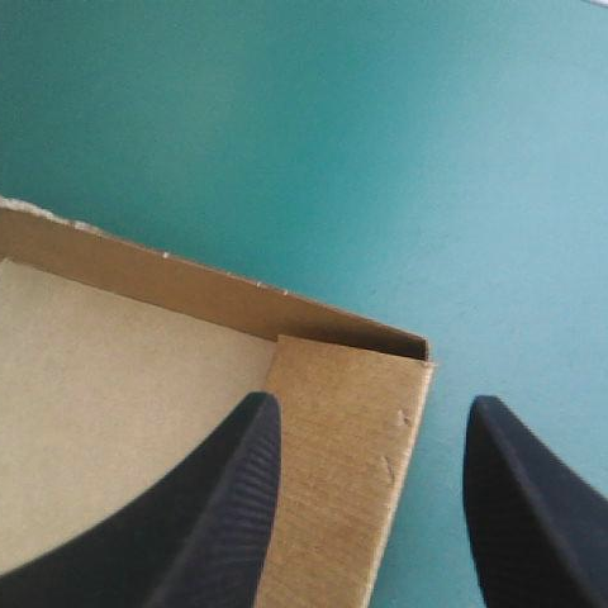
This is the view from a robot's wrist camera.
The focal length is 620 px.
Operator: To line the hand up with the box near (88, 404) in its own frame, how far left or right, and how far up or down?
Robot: left: 0.161 m; down: 0.124 m
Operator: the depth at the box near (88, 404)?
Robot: about 0.361 m
